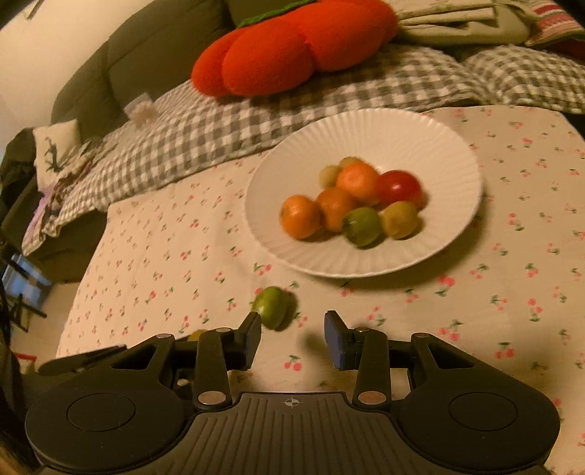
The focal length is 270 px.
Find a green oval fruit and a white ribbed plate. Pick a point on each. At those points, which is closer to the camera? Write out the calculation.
Green oval fruit: pixel (274, 306), depth ≈ 20.0 cm
White ribbed plate: pixel (365, 135), depth ≈ 26.7 cm
Compare the depths: 20.0 < 26.7
Closer to the camera: green oval fruit
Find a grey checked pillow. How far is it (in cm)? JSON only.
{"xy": [255, 109], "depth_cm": 35.3}
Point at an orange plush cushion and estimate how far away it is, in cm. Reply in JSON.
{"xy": [292, 50], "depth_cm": 27.1}
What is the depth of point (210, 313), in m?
0.240
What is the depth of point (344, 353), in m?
0.091
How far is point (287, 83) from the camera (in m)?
0.307
